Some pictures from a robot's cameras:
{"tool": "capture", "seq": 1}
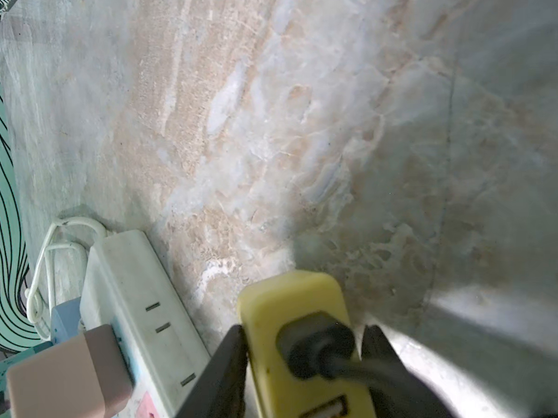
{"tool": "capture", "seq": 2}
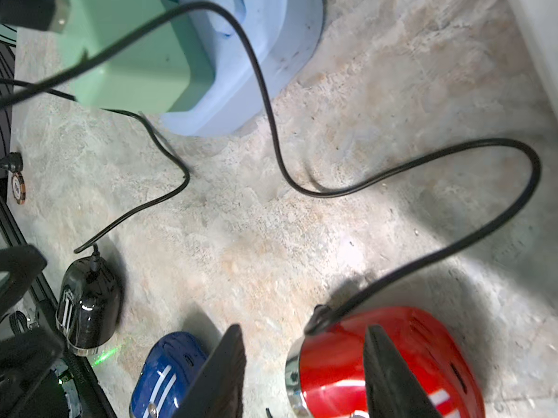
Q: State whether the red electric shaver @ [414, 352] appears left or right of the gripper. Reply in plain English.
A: The red electric shaver @ [414, 352] is positioned to the gripper's right.
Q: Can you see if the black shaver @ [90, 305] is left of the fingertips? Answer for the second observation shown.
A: yes
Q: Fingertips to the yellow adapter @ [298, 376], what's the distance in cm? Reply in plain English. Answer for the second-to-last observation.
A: The Euclidean distance from the gripper fingertips to the yellow adapter @ [298, 376] is 2.2 centimeters.
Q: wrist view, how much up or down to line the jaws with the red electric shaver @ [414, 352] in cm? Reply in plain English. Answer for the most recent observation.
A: Viewed through the wrist-mounted camera, the red electric shaver @ [414, 352] is displaced vertically from the gripper's boresight by 0.7 centimeters down.
